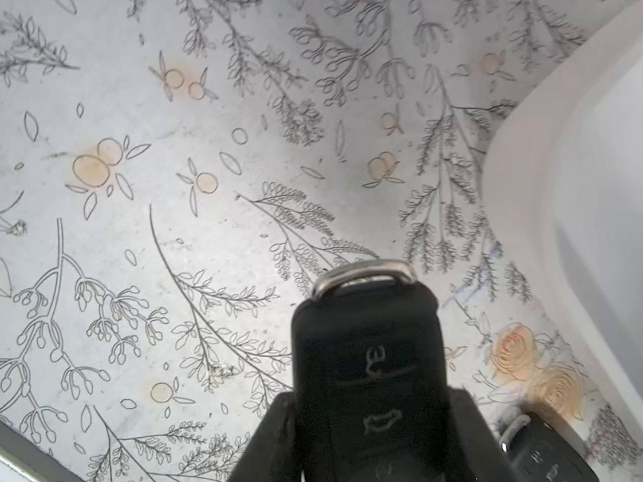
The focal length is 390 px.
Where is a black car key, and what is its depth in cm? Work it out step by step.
Pixel: (366, 328)
Endpoints: (296, 400), (447, 391)
Apparent span = √((447 - 296)² + (400 - 391)²) = 151 px
Real span ≈ 3.1 cm
Depth = focal length · real span / apparent span = 390 · 3.1 / 151 = 8.0 cm
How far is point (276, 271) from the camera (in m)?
0.174
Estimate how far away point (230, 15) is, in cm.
15.4
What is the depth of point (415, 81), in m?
0.174
